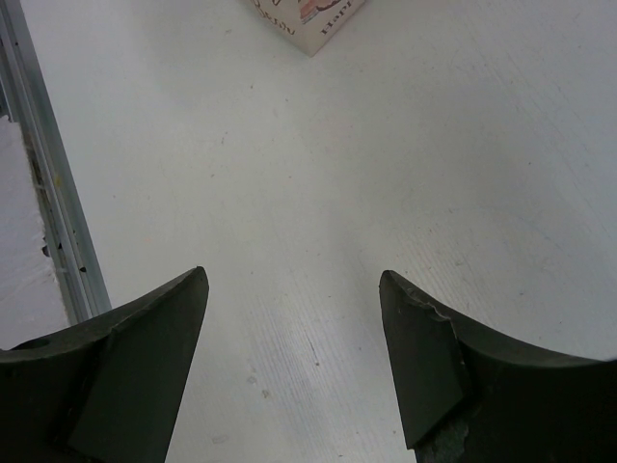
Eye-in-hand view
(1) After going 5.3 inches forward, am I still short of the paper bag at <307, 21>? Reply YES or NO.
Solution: YES
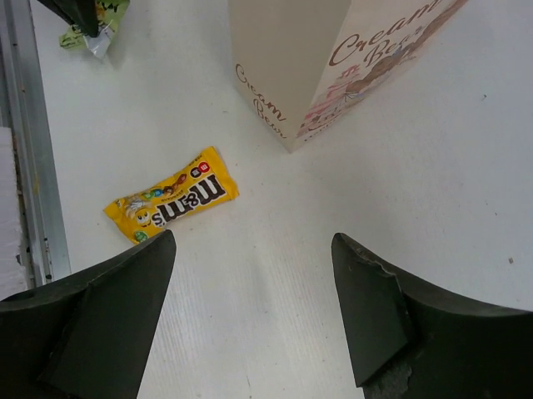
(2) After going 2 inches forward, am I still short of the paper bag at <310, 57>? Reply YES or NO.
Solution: YES
